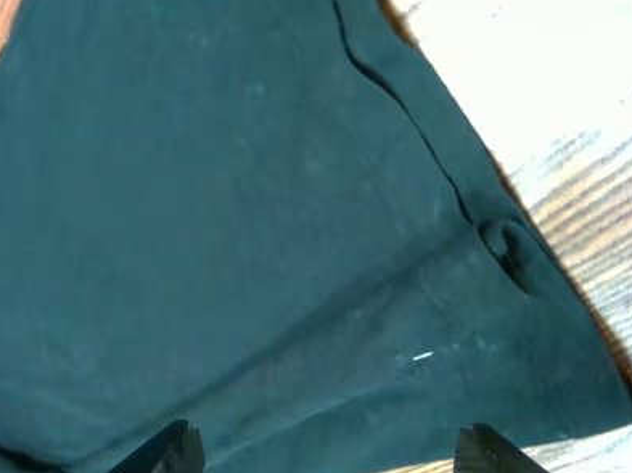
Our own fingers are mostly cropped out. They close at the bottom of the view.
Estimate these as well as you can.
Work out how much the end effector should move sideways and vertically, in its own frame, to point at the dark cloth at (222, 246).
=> 4.9 cm left, 2.3 cm down
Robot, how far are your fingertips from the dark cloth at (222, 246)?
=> about 15.7 cm
